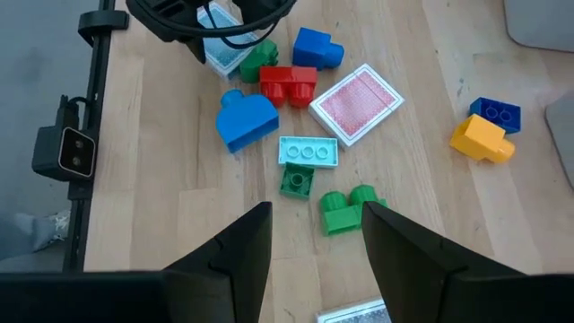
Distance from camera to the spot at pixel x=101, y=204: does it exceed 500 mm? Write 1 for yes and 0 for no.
0

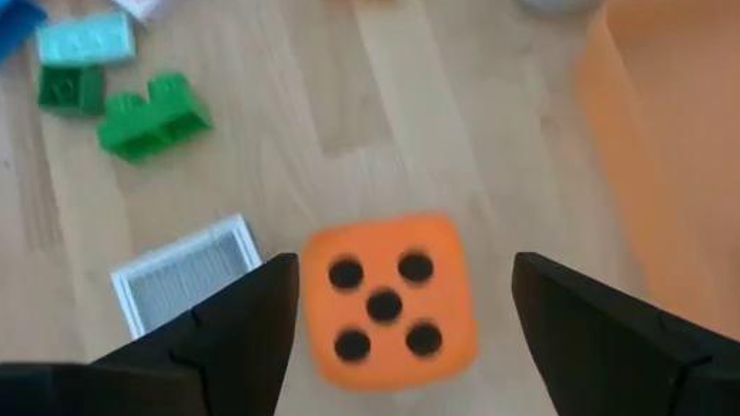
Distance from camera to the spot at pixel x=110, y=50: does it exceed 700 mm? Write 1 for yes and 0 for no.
0

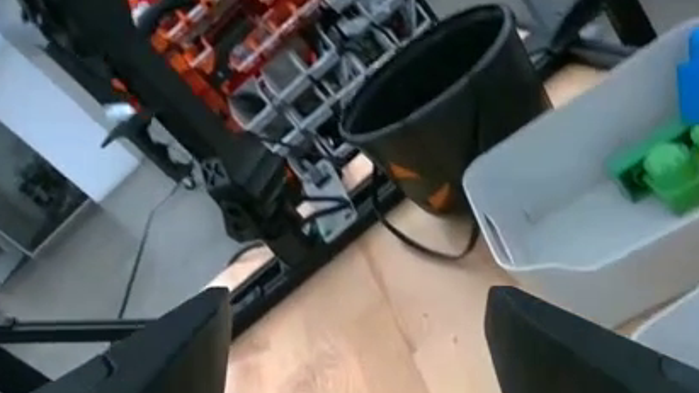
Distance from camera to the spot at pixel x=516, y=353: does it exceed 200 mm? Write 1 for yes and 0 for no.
0

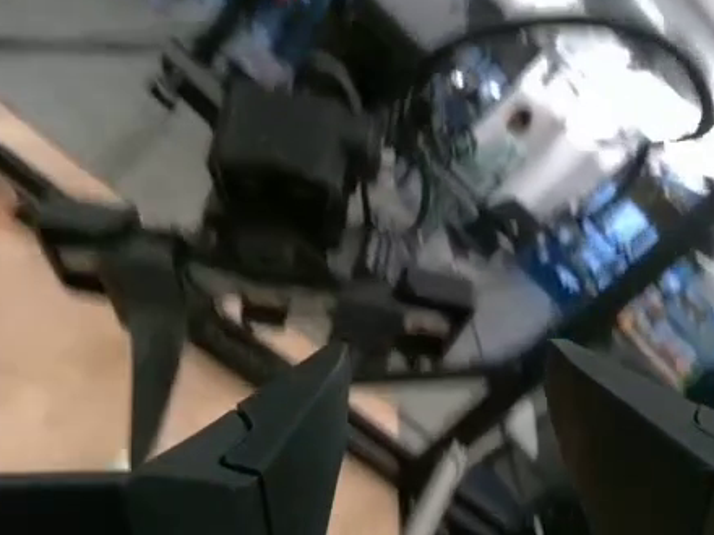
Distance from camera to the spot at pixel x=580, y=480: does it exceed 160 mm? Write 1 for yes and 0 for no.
0

